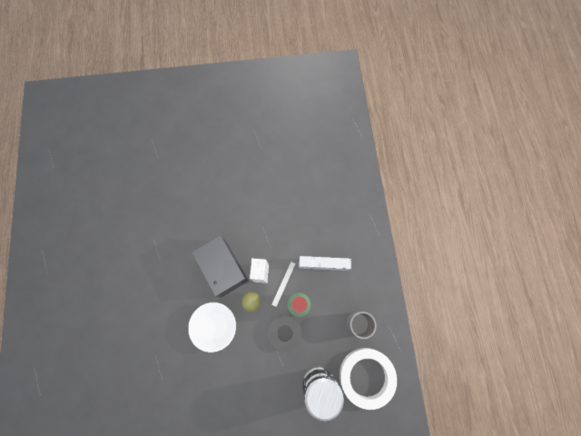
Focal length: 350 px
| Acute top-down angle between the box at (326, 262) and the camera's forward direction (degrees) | 87 deg |
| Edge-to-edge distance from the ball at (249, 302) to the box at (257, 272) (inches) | 0.9 in |
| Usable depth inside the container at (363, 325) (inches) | 2.3 in |
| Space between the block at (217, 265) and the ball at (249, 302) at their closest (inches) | 0.9 in |
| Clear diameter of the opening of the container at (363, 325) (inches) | 1.8 in |
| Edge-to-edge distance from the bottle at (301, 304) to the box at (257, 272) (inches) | 2.3 in |
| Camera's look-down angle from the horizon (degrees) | 76 deg |
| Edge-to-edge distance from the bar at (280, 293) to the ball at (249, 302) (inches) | 1.0 in |
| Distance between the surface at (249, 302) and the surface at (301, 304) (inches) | 4.8 in |
